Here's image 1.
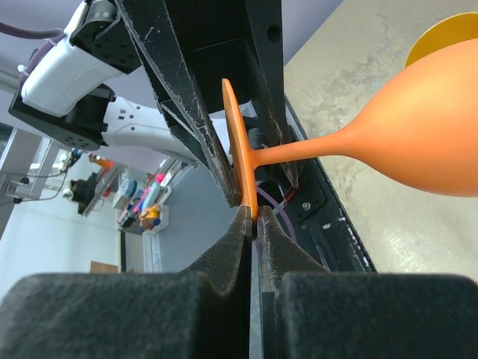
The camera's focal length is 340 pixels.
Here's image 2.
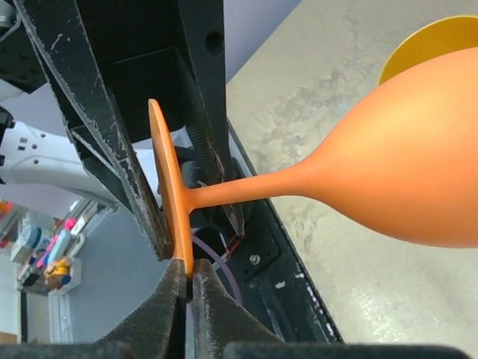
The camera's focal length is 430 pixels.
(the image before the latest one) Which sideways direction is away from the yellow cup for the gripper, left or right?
Left
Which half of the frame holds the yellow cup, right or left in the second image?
Right
